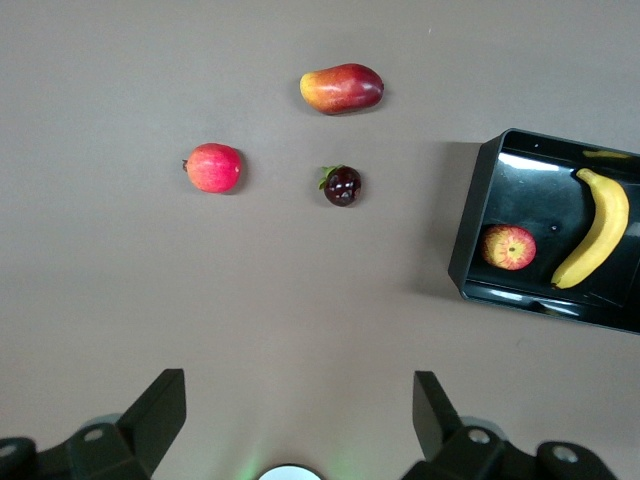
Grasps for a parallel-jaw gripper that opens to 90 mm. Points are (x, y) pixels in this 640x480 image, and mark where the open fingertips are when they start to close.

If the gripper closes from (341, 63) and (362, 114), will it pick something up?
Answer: Yes

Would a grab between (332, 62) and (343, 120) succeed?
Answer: Yes

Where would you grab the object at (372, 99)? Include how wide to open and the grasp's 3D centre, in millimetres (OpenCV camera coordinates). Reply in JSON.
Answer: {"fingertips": [[336, 61], [346, 119]], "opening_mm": 84, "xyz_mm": [28, -228, 574]}

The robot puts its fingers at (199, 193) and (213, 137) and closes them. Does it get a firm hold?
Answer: Yes

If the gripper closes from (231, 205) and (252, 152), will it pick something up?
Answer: No

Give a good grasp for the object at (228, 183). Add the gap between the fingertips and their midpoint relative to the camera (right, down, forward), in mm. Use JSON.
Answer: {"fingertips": [[214, 198], [216, 138]], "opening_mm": 90, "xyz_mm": [-165, -115, 591]}

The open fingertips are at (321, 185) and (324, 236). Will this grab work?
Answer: No

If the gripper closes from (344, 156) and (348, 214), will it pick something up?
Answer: Yes

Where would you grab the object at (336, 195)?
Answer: [[337, 211], [342, 160]]

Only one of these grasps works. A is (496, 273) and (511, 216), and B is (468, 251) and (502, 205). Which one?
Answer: A

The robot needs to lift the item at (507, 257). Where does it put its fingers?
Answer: [[492, 270], [517, 219]]

